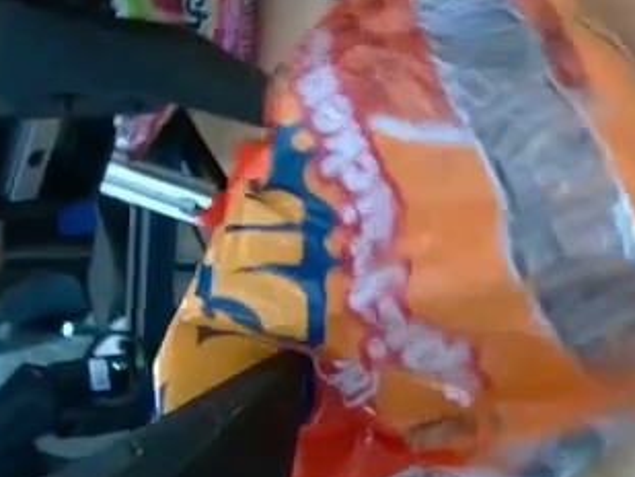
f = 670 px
[request] I'm trying to figure out if point x=251, y=346 or point x=239, y=17 is closer to the camera. Which?
[reply] point x=251, y=346
[request] I'm trying to figure out if point x=251, y=451 or point x=179, y=367 is closer to the camera. Which?
[reply] point x=251, y=451
[request] Camera distance of point x=483, y=7 (meters)?
[reply] 0.098 m
[request] What's the z-distance of point x=305, y=198 from the camera (meters)?
[reply] 0.102 m
[request] Estimate the distance between the camera and point x=364, y=68. Answer in meters.
[reply] 0.100 m
